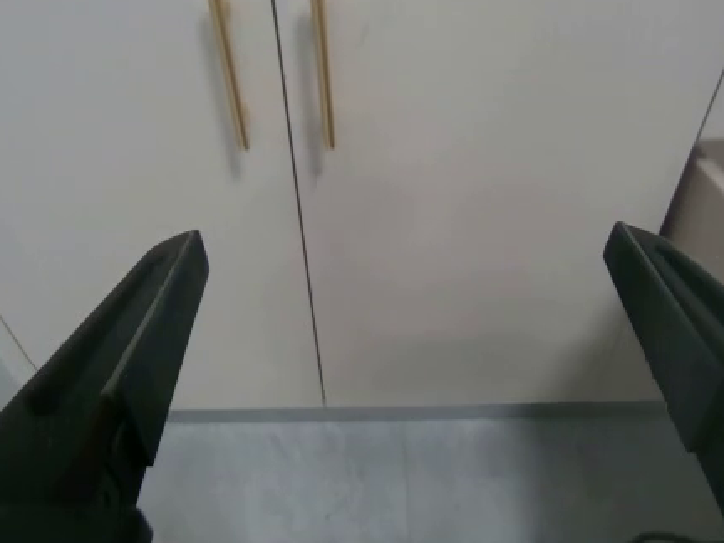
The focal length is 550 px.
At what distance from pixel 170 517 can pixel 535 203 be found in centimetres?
67.3

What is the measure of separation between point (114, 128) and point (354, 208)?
24.2cm

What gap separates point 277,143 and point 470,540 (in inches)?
23.84

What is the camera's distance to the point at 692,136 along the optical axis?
20.80 inches

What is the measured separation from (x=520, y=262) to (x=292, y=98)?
317 mm

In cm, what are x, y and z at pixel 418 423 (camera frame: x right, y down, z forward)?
(9.3, 24.9, 89.9)

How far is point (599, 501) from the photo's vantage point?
0.805 meters

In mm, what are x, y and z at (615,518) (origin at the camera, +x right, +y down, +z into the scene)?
(370, 360, 786)

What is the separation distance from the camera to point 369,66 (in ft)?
1.563

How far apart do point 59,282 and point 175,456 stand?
0.367 metres

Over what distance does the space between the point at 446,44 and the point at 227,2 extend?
185 mm

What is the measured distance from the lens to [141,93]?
1.607ft

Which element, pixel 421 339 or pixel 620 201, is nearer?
pixel 620 201

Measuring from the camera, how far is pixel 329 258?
0.620 m

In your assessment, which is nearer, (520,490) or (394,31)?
(394,31)

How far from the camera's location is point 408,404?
31.81 inches

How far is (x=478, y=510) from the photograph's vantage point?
0.800 metres

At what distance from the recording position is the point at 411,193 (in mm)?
564

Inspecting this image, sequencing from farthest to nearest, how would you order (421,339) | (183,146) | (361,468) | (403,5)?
(361,468) → (421,339) → (183,146) → (403,5)

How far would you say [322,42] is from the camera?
45.6 cm

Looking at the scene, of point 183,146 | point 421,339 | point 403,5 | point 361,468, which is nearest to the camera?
point 403,5

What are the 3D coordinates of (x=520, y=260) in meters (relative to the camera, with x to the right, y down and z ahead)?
(0.183, -0.013, 0.628)

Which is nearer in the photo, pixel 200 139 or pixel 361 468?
pixel 200 139
